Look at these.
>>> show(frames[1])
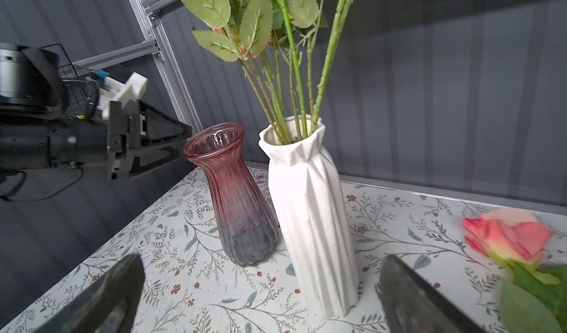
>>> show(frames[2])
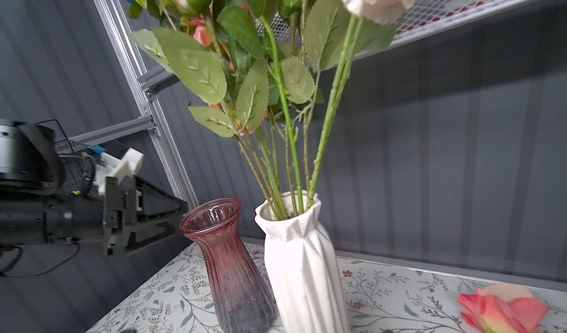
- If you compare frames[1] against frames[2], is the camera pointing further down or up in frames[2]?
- up
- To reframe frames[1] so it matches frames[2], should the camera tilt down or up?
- up
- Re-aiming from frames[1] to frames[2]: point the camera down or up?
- up
